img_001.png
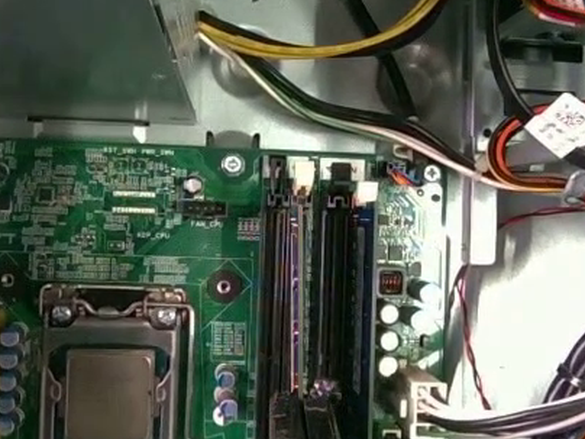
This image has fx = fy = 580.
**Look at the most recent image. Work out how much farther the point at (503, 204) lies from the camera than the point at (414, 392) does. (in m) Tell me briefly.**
The point at (503, 204) sits 0.04 meters further back.

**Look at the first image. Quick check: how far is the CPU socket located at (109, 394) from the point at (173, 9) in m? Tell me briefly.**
It's about 0.14 meters.

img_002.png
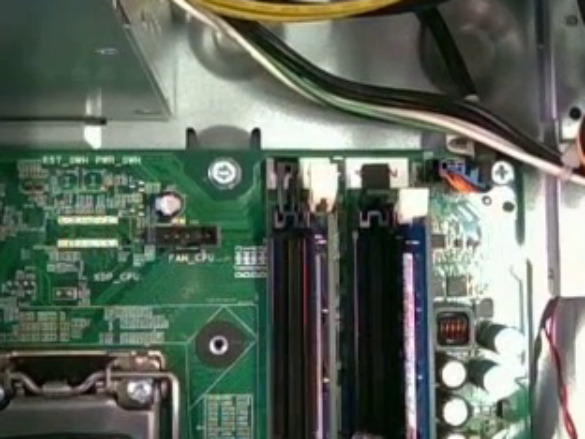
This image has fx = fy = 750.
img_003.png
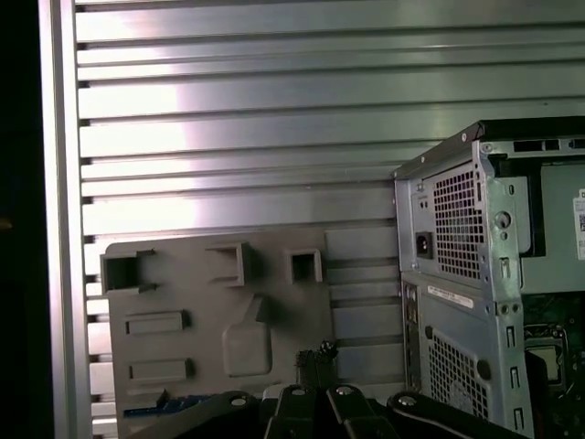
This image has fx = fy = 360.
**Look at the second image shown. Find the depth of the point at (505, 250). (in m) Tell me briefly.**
Somewhere near 0.20 meters.

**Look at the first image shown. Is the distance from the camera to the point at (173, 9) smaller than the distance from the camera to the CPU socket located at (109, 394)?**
Yes.

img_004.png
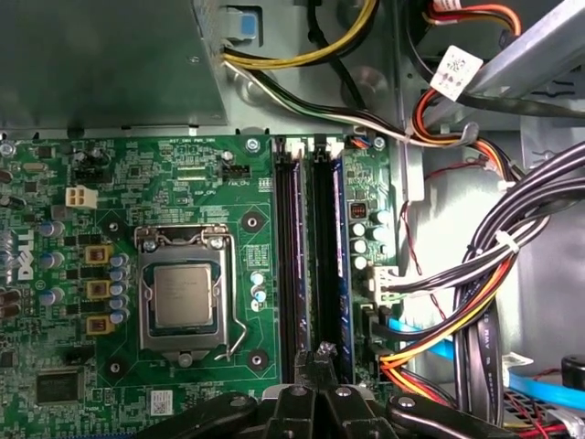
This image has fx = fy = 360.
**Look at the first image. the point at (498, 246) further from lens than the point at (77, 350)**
Yes.

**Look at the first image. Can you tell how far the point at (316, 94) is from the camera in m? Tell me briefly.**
0.22 meters.

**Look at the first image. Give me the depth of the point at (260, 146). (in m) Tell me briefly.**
Somewhere near 0.22 meters.

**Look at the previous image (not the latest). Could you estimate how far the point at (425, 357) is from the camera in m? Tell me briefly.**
0.30 meters or so.

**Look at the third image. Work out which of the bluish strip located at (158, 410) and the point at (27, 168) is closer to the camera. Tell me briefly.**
It looks like the bluish strip located at (158, 410) is nearer.

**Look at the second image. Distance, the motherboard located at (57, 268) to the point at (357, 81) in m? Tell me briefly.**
It comes to 0.09 meters.

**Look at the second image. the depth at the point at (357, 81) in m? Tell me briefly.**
The depth is 0.20 meters.

